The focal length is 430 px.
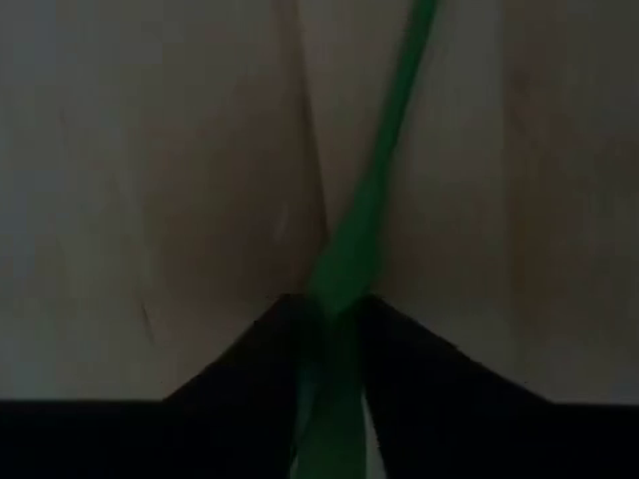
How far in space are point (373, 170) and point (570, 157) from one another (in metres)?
0.055

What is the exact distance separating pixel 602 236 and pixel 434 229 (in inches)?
1.91

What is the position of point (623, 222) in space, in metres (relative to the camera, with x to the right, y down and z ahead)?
(0.085, -0.005, 0.125)

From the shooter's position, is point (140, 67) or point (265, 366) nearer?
point (265, 366)

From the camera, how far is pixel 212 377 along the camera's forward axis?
0.064 m

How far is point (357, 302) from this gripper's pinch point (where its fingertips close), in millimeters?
8

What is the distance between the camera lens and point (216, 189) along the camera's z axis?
4.47 inches

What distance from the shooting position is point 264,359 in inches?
2.78

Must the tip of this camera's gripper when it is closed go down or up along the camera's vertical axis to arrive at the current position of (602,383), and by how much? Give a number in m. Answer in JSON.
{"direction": "down", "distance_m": 0.025}

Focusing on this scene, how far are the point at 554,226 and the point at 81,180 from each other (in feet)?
0.423

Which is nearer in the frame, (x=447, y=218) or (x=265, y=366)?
(x=265, y=366)

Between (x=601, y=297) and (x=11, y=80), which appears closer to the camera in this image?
(x=11, y=80)

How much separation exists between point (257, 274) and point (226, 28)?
6.4cm

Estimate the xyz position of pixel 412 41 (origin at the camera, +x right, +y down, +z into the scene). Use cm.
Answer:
(2.2, -4.8, 10.6)

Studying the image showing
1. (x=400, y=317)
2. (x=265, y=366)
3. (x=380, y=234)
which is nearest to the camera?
(x=265, y=366)

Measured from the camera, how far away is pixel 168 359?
4.84 inches

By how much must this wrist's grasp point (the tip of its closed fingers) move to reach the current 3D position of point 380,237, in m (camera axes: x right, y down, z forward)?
(0.012, -0.021, 0.004)

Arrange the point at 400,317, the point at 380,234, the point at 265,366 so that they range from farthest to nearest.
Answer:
the point at 380,234 → the point at 400,317 → the point at 265,366

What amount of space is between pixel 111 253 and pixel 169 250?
0.053 feet

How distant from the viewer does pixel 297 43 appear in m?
0.107

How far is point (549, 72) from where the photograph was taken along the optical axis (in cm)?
11.5

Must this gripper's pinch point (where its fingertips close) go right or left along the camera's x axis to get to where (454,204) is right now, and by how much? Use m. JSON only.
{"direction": "right", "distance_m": 0.033}

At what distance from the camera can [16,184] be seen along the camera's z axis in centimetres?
10.8

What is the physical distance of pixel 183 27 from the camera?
0.341 ft

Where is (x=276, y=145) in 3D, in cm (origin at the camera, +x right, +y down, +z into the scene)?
(-1.1, -2.4, 11.2)

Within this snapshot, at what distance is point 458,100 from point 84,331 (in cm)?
12.1

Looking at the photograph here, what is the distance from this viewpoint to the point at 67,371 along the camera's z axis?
0.396ft
